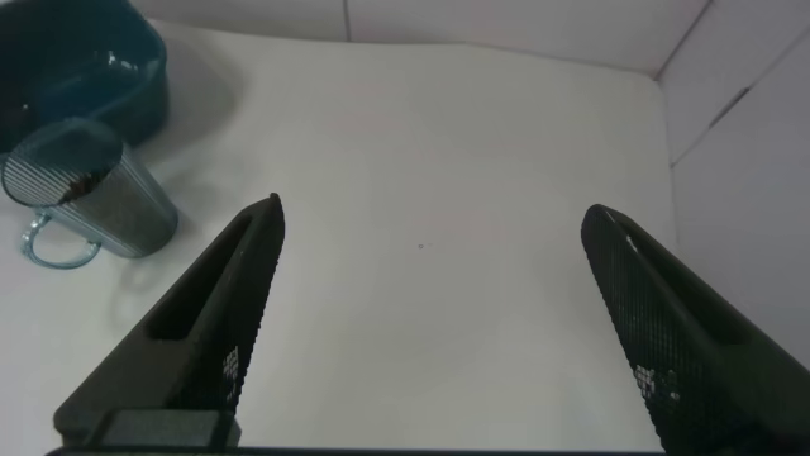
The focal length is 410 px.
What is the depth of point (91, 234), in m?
0.335
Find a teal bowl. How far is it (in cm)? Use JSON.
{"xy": [82, 50], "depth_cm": 47.5}
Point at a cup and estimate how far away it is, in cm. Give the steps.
Location: (74, 175)
Opposite edges: (66, 121), (104, 247)
Span in the image = sqrt((104 - 66)**2 + (247 - 121)**2) = 132 px
Actual span ~ 11.2 cm
Depth = focal length * actual span / span in the image = 410 * 11.2 / 132 = 34.8 cm
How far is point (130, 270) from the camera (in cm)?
38.1
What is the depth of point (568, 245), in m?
0.399
